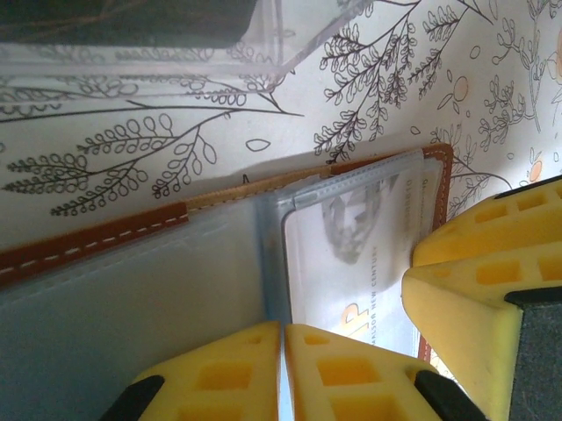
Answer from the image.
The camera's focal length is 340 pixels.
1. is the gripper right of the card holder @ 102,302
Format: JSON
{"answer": true}
